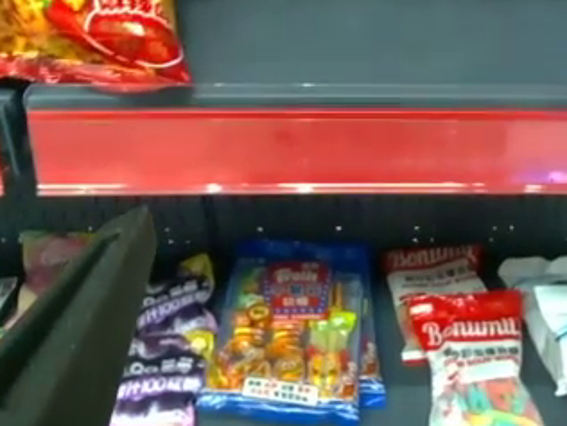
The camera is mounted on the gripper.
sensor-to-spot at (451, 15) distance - 0.344 metres
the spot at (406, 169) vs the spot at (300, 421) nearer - the spot at (406, 169)
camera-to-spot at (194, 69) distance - 0.301 metres
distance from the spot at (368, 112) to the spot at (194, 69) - 0.092 metres
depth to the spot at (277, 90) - 0.278 metres
